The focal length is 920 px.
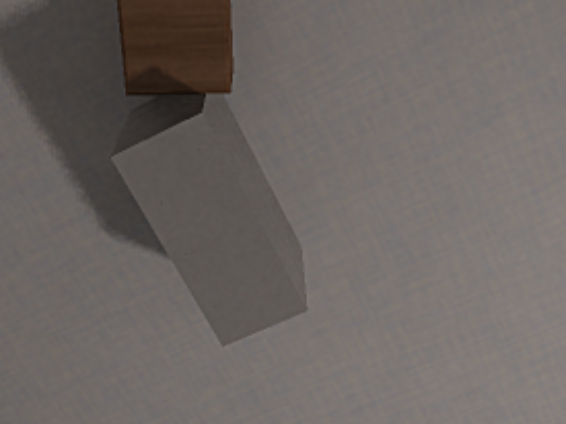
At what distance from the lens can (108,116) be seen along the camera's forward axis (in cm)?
34.4

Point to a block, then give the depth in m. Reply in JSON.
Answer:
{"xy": [213, 213], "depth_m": 0.303}

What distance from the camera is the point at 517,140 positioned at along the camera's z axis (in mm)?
351

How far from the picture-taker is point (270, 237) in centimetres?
31.0

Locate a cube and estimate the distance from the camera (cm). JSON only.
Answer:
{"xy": [175, 31], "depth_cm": 29.8}

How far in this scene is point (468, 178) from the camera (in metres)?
0.36
